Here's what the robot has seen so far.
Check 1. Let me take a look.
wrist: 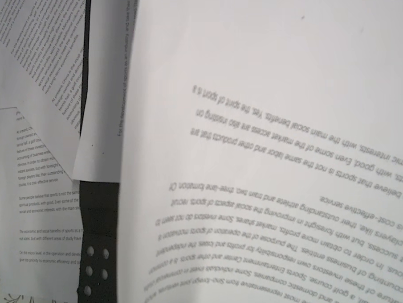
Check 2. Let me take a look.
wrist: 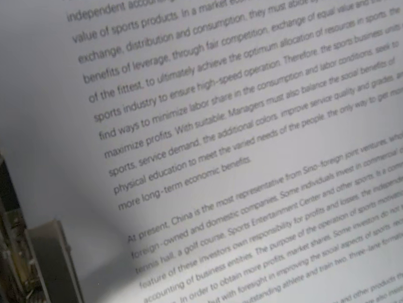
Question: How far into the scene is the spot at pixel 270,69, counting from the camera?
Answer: approximately 13.8 centimeters

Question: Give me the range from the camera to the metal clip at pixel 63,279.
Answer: approximately 8.2 centimeters

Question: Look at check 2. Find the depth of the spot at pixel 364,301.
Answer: approximately 16.8 centimeters

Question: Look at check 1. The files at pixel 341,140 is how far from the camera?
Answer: approximately 16.3 centimeters

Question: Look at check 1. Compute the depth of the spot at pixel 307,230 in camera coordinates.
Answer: approximately 16.6 centimeters

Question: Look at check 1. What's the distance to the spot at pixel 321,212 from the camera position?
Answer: approximately 16.6 centimeters

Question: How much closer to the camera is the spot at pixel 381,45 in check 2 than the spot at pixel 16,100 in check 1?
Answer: 11.1 centimeters

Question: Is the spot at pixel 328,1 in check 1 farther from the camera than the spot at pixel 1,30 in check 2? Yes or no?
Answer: yes

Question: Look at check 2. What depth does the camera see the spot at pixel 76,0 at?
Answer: approximately 10.2 centimeters

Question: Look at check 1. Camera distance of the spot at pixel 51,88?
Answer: approximately 26.1 centimeters

